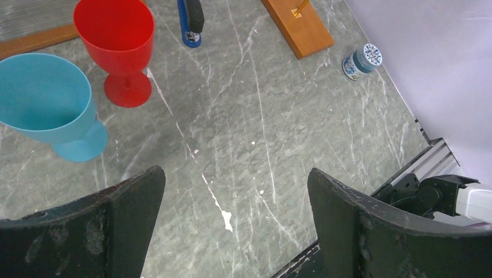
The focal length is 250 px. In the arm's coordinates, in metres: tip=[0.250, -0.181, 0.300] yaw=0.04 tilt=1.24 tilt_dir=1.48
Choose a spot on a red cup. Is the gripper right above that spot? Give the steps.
Red cup: pixel (113, 22)
Going straight down, the gripper lands at: (175, 204)
Error right in the image ≈ -0.116 m
Error up in the image ≈ 0.216 m
Image right, in the arm's axes = (cos(yaw), sin(yaw)) = (cos(0.04), sin(0.04)) = (0.999, 0.040)
Image up, in the arm's axes = (-sin(yaw), cos(yaw)) = (-0.040, 0.999)
Move = error right × image right + error up × image up = -0.116 × (0.999, 0.040) + 0.216 × (-0.040, 0.999) = (-0.125, 0.211) m
New position = tip + move = (0.250, -0.181) + (-0.125, 0.211) = (0.125, 0.030) m
Distance to move = √((-0.125)² + 0.211²) = 0.245 m
Lined up (within 0.02 m)? 0.245 ≥ 0.02, so no
